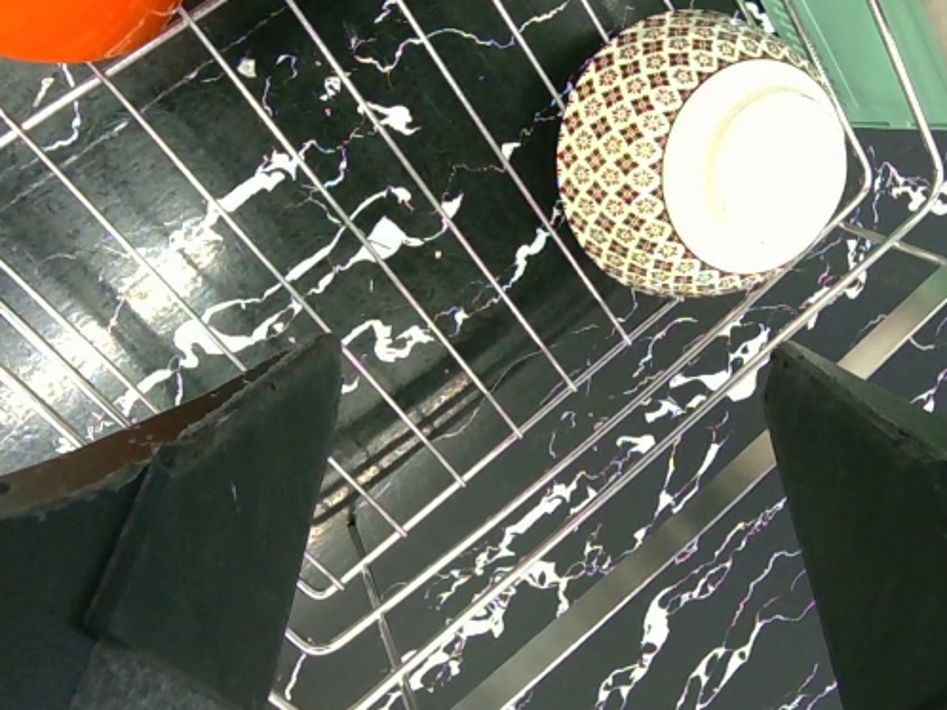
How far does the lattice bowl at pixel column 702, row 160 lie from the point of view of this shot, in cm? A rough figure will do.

24 centimetres

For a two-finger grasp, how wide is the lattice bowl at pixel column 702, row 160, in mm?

101 millimetres

